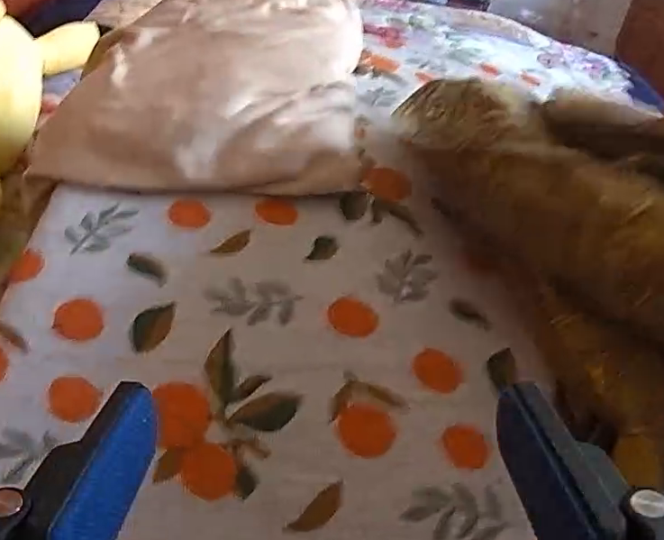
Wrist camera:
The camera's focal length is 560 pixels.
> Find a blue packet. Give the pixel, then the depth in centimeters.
I'd need a view that shows the blue packet, and this one doesn't.
> Depth-wise, the orange-print bedsheet seen at (x=267, y=334) or the spot at (x=252, y=149): which comes first?
the orange-print bedsheet seen at (x=267, y=334)
> which is deeper the gold-brown patterned garment seen at (x=611, y=260) or the spot at (x=405, y=38)
the spot at (x=405, y=38)
> Point to a cream pillow, then give the depth in centimeters.
(x=223, y=98), 25.6 cm
